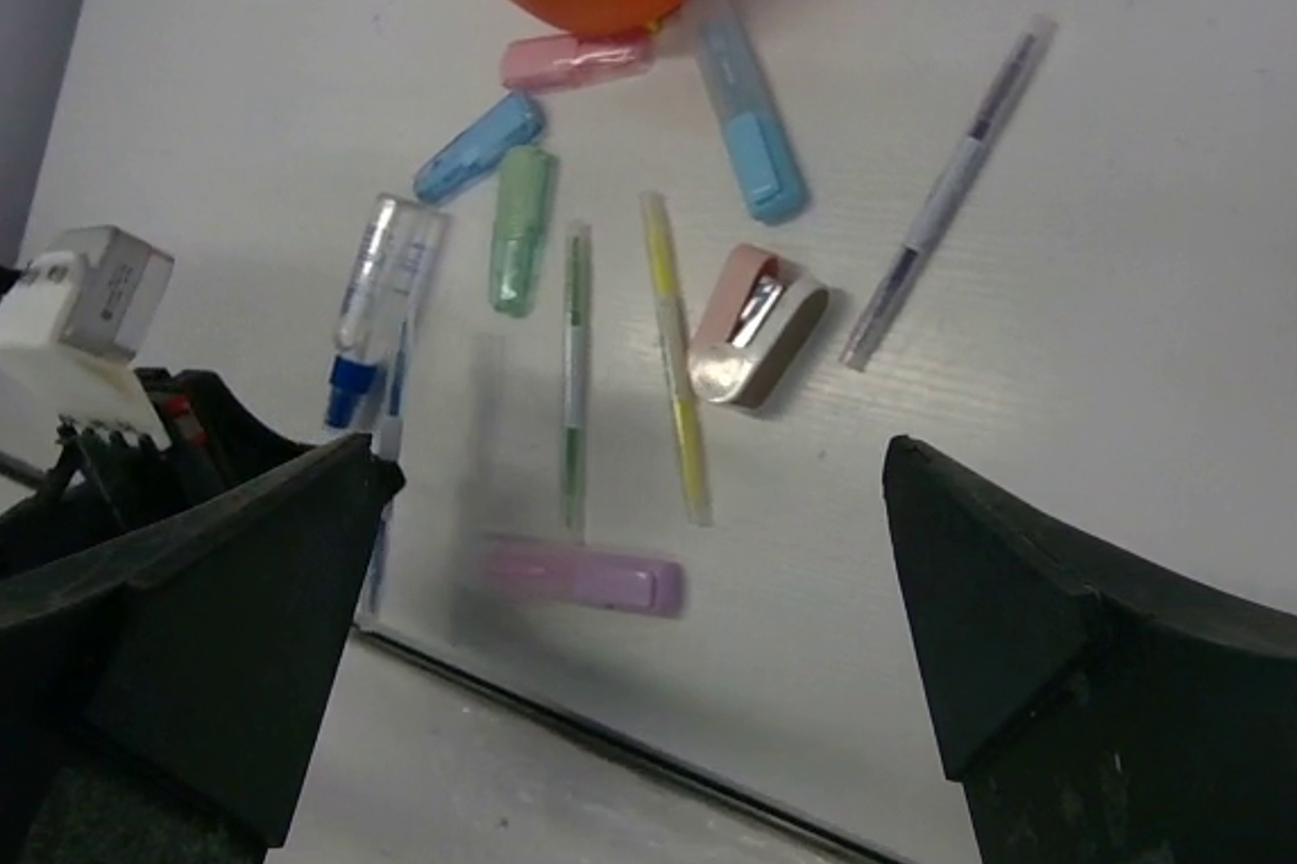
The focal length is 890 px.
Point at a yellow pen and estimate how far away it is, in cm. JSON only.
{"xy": [651, 202], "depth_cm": 41.1}
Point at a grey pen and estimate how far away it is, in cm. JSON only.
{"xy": [948, 191], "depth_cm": 34.2}
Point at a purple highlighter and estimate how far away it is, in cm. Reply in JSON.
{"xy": [520, 565], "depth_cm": 41.7}
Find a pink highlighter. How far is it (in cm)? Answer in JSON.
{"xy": [545, 64], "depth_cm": 44.6}
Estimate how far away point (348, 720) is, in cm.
46.0
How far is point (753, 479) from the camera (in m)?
0.371
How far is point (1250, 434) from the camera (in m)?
0.287
